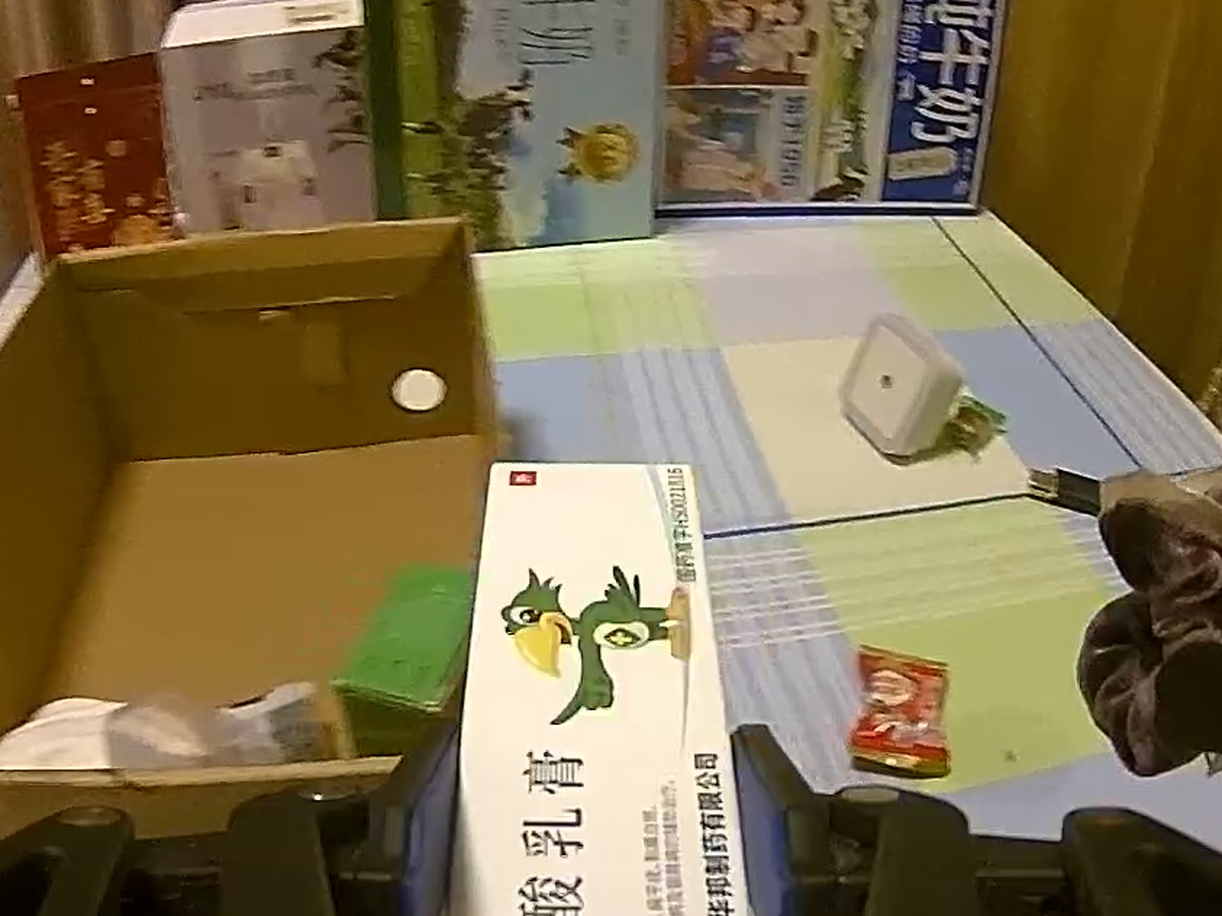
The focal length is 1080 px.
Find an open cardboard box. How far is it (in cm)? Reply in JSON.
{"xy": [154, 490], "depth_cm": 54.9}
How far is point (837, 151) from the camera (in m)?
0.823
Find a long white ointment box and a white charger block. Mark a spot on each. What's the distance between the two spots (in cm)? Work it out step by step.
Long white ointment box: pixel (596, 710), depth ≈ 15.0 cm
White charger block: pixel (898, 392), depth ≈ 58.4 cm
Difference in the image plane ≈ 18.4 cm
Depth difference = 58.4 − 15.0 = 43.4 cm
Straight-line distance = √(difference in the image plane² + depth difference²) = √(18.4² + 43.4²) = 47.1 cm
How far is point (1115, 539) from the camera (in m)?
0.184
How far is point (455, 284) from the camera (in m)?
0.536
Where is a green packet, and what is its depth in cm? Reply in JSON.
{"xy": [408, 645], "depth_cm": 30.3}
